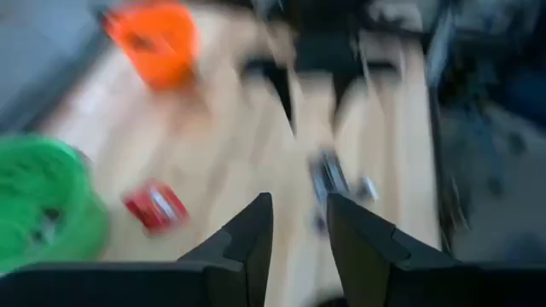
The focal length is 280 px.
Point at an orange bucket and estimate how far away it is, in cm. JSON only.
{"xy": [150, 29], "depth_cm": 55.7}
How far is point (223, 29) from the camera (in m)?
0.677
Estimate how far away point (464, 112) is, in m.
0.802
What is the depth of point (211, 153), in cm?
49.6
